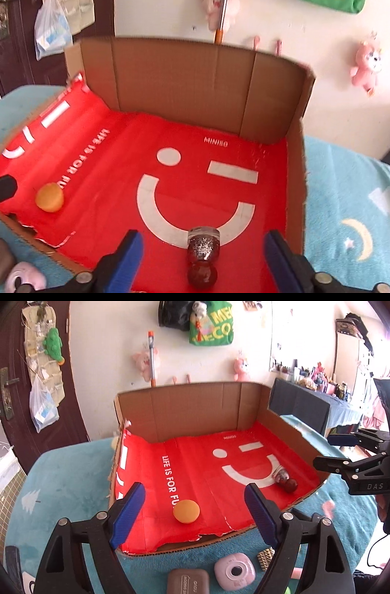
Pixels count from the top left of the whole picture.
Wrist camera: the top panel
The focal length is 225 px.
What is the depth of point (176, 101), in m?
0.327
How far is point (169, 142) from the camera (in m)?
0.319
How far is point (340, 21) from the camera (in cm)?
70.9
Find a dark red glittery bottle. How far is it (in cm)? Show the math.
Position in the image: (203, 259)
Edges: (186, 257), (217, 259)
Size in pixels = √((217 − 186)² + (259 − 257)²) = 31 px
Actual size ≈ 2.7 cm
Distance from the camera = focal length × actual size ÷ size in pixels = 225 × 2.7 ÷ 31 = 19.6 cm
